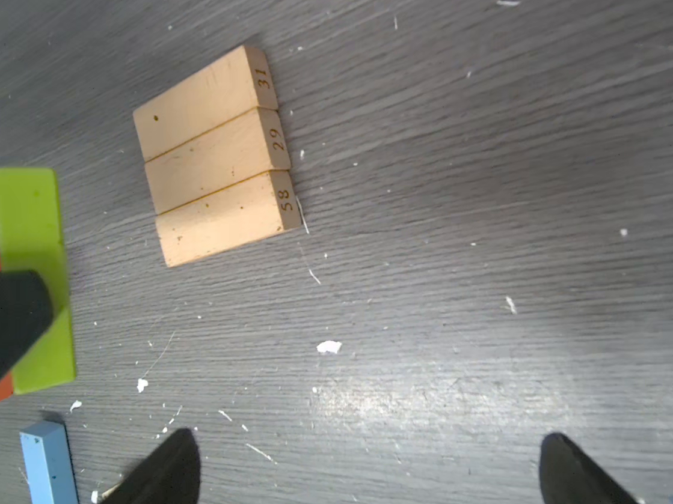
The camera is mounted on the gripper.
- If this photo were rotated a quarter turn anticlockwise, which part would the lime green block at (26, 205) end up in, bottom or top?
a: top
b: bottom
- b: bottom
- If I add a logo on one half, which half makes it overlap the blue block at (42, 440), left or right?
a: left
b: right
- a: left
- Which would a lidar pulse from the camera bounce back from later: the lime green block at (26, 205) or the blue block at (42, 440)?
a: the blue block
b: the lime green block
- a: the blue block
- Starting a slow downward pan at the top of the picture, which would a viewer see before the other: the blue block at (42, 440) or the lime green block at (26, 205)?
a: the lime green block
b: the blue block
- a: the lime green block
